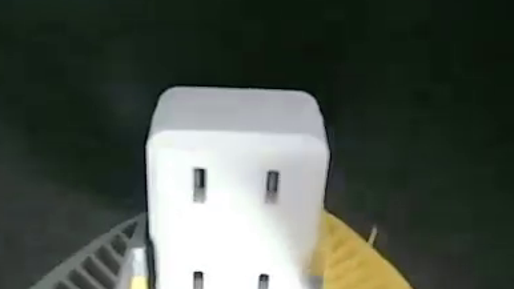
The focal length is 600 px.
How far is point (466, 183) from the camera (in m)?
0.135
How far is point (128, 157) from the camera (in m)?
0.123
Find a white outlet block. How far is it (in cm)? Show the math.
Location: (236, 157)
Edges: (149, 219), (318, 219)
Span in the image = 318 - 149 = 169 px
Real span ~ 3.1 cm
Depth = focal length * real span / span in the image = 600 * 3.1 / 169 = 11.0 cm
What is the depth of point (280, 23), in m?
0.112
